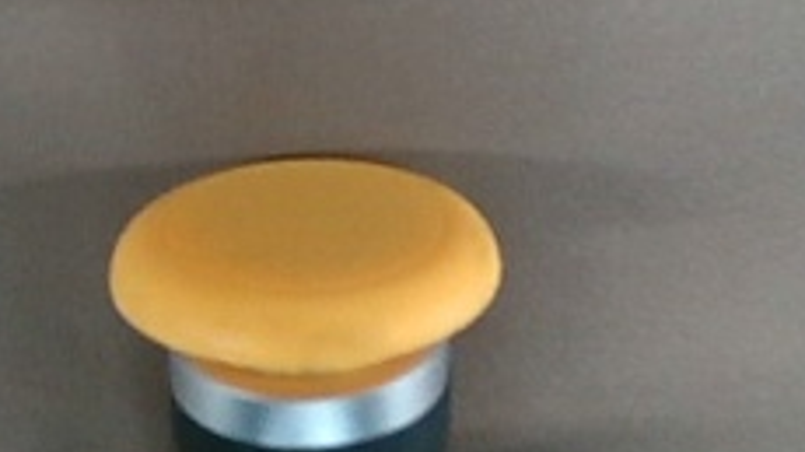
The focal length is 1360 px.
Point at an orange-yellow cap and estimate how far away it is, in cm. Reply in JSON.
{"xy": [299, 278], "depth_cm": 12.3}
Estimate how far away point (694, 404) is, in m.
0.159
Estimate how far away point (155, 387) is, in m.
0.155
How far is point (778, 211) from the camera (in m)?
0.153
